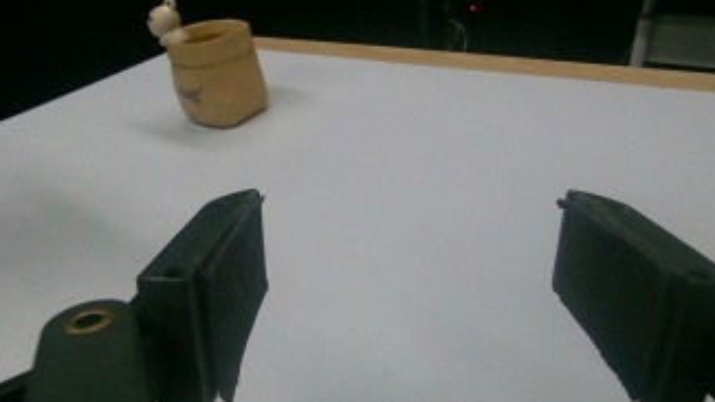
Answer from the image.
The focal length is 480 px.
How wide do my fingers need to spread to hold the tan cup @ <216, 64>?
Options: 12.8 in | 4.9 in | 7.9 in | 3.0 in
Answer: 3.0 in
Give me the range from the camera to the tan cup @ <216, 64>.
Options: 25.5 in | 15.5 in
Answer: 15.5 in
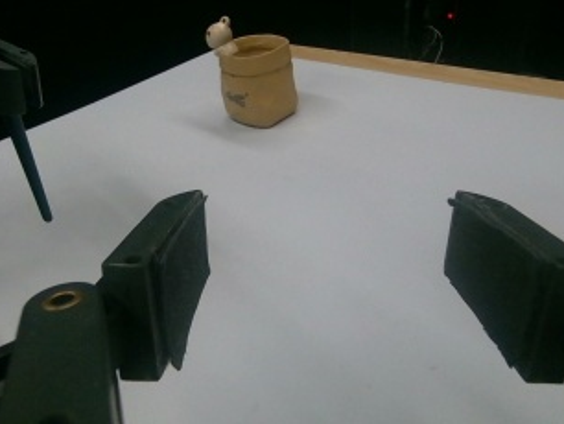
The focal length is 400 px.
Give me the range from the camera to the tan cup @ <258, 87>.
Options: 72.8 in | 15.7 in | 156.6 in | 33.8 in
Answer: 15.7 in
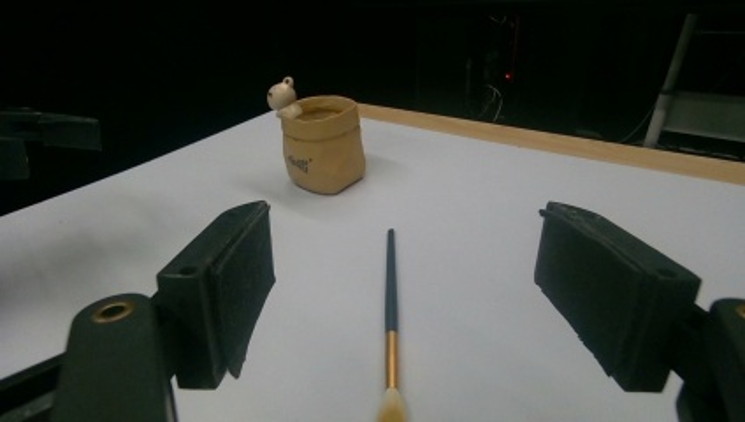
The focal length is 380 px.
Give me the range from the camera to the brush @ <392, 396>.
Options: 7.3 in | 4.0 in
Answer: 7.3 in
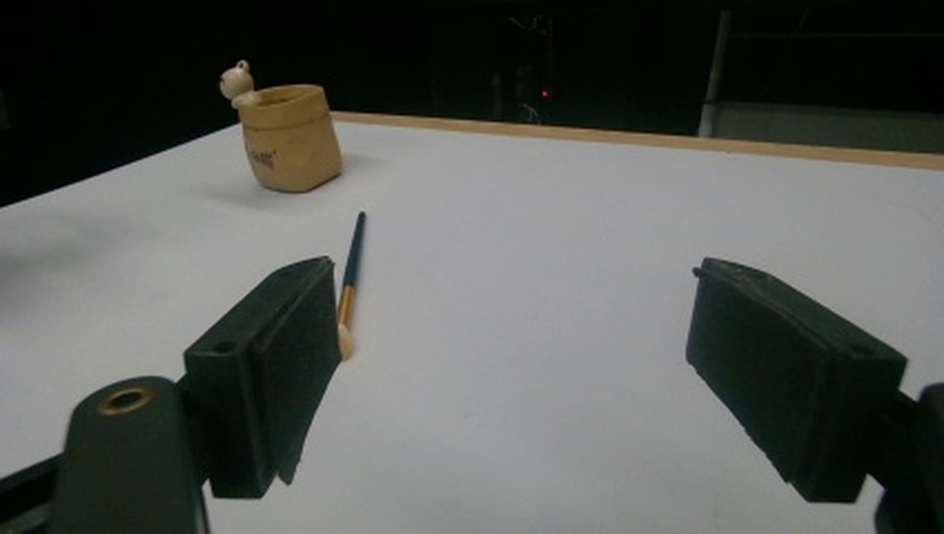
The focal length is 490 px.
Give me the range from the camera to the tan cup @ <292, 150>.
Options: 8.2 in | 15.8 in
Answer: 15.8 in
